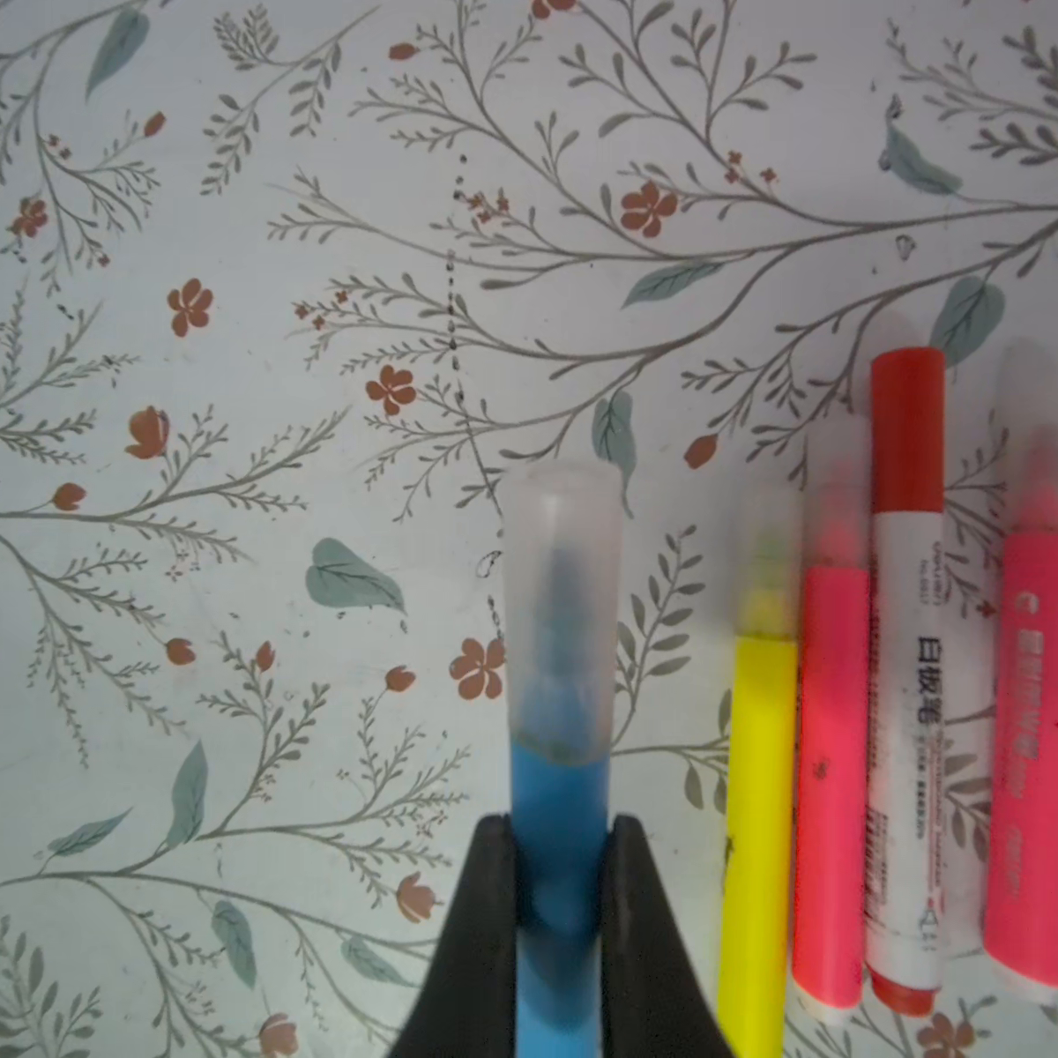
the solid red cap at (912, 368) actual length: 3.7cm
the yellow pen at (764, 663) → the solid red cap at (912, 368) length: 7.6cm
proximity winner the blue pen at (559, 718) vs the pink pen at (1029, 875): The blue pen
